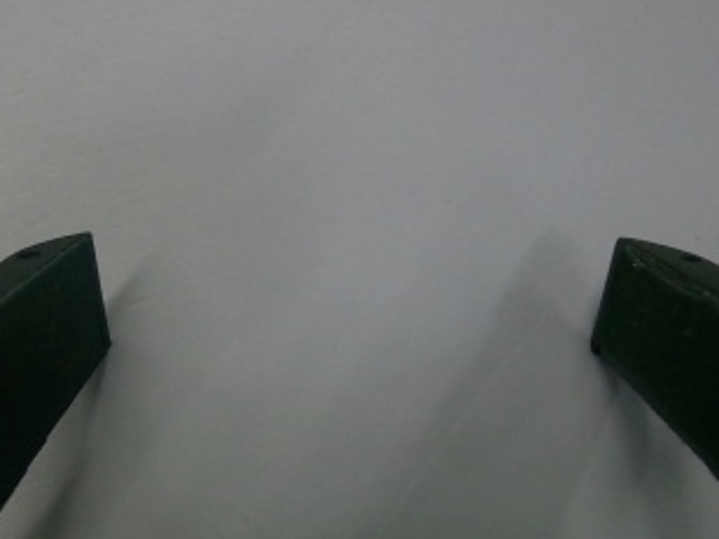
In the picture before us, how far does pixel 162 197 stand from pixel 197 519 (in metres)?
0.065

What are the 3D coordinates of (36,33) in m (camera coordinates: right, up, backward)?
(-0.083, 0.061, -0.123)

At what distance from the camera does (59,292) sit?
0.233 feet

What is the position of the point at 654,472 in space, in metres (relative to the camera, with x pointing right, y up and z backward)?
(0.053, -0.037, -0.096)

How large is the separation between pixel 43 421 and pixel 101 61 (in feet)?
0.304

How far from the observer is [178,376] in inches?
3.68

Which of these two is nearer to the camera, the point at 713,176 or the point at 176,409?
the point at 176,409

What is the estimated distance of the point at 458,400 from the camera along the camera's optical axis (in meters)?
0.097

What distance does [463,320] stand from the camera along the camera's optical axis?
0.104 m

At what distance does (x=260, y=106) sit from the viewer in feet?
0.395

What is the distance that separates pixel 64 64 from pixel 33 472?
0.314 ft

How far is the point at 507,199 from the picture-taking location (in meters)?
0.117

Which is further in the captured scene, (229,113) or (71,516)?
(229,113)

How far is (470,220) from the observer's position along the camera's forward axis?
0.374ft

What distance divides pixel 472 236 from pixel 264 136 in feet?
0.173

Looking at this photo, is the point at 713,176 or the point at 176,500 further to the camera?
the point at 713,176

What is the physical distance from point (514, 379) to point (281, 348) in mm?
45

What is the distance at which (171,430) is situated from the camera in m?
0.089

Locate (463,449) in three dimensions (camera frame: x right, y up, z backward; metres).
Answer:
(0.019, -0.033, -0.094)

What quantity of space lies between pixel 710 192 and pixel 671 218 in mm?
14

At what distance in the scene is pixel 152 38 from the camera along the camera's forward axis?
0.125 m

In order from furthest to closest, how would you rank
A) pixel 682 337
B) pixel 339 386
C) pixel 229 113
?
pixel 229 113 → pixel 339 386 → pixel 682 337

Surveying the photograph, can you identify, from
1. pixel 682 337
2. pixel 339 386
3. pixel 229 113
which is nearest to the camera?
pixel 682 337
